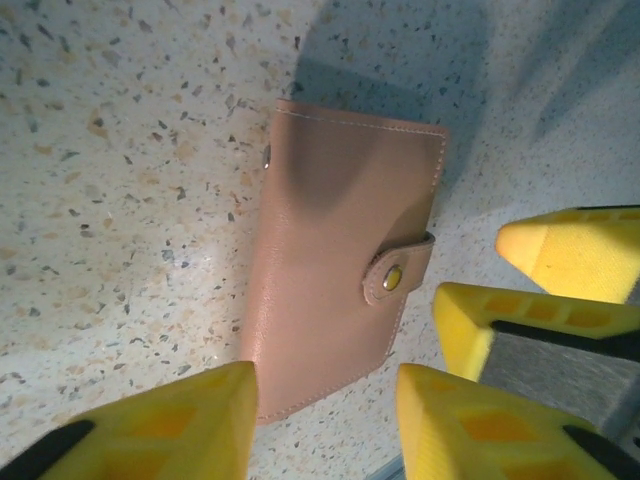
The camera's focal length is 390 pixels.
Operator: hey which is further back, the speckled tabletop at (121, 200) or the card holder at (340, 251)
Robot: The card holder is the more distant one.
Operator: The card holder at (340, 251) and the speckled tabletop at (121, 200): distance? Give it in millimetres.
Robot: It's about 63 millimetres.
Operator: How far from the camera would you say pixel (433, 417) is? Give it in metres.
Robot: That's 0.064 metres.
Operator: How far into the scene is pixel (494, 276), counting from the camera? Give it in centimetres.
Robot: Somewhere near 25.2 centimetres.
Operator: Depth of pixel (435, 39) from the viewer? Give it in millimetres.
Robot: Its depth is about 141 millimetres.
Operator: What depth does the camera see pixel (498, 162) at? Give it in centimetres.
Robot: 20.2 centimetres.
